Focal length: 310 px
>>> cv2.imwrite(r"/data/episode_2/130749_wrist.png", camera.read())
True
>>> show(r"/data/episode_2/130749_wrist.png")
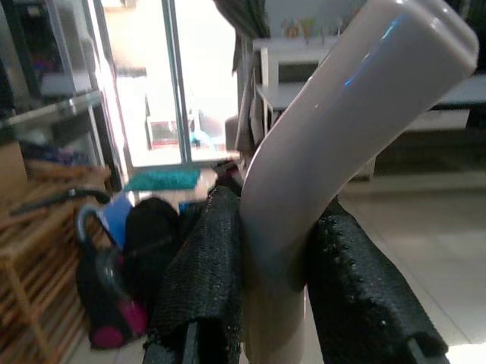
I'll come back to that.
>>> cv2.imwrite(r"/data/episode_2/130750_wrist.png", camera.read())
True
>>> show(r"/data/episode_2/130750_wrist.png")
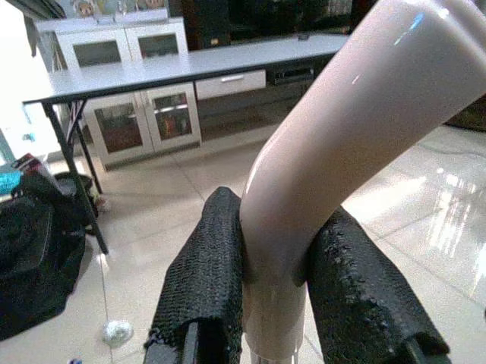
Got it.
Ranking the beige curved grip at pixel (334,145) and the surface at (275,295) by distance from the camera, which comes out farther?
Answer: surface at (275,295)
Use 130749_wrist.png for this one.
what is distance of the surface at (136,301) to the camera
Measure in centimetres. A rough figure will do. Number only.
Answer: 90
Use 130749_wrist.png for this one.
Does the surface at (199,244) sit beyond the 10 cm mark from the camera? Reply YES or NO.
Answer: NO
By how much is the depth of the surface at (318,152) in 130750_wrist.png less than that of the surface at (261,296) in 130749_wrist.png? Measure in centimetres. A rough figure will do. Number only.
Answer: 2
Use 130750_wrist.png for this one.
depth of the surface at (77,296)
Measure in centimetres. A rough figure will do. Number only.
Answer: 109
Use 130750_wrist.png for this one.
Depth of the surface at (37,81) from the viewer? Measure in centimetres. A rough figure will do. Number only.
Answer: 120
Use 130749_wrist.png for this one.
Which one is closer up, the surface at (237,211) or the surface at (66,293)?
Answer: surface at (237,211)
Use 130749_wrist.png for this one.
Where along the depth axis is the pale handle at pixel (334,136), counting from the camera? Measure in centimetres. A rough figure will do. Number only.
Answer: 6
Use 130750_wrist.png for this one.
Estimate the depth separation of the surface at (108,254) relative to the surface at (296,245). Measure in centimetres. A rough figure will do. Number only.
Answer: 119
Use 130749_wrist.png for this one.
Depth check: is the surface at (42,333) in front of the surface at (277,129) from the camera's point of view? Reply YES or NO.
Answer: NO
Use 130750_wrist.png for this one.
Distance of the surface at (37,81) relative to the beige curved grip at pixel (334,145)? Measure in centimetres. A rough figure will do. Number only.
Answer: 145
